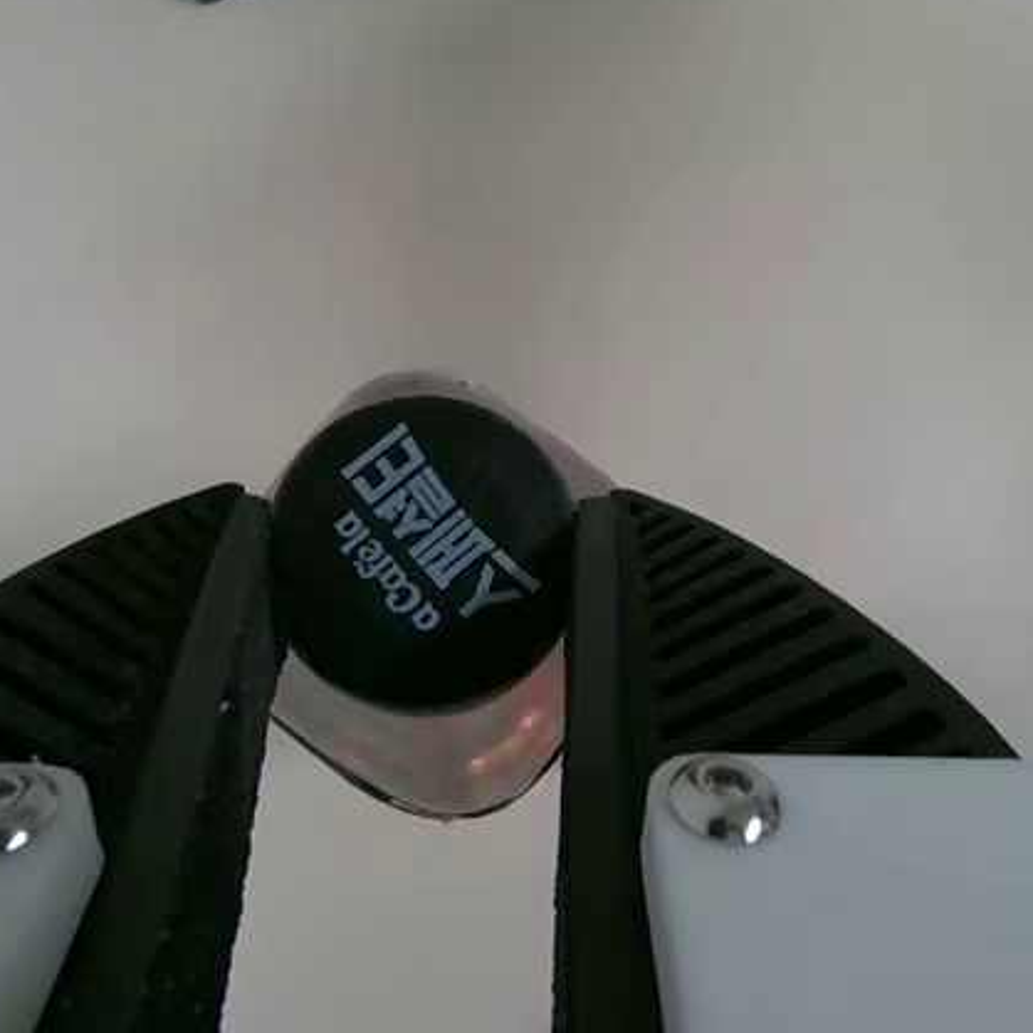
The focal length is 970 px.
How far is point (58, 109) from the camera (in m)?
0.40
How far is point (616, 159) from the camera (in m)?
0.39
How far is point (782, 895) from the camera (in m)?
0.06
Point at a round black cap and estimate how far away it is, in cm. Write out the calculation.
Location: (423, 515)
Endpoints: (408, 709), (432, 396)
Apparent span = √((432 − 408)² + (709 − 396)²) = 314 px
Real span ≈ 4.0 cm
Depth = focal length × real span / apparent span = 970 × 4.0 / 314 = 12.4 cm
